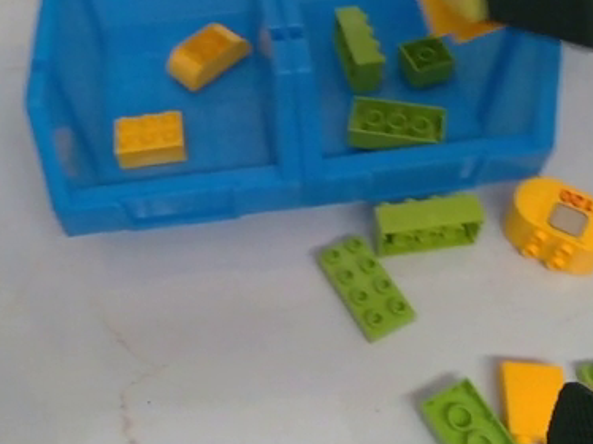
Question: Suppose the robot spins its wrist half a turn around the camera's viewing axis. Would the small orange-yellow studded plastic brick at (x=149, y=138) then appear right or left of the lime-green lego at (x=478, y=443)?
Answer: Right.

Question: To separate the small orange-yellow studded plastic brick at (x=149, y=138) from the lime-green lego at (x=478, y=443) by inserting the gripper between them, on which side of the lime-green lego at (x=478, y=443) does it enter in the image, right or left?
Answer: Left.

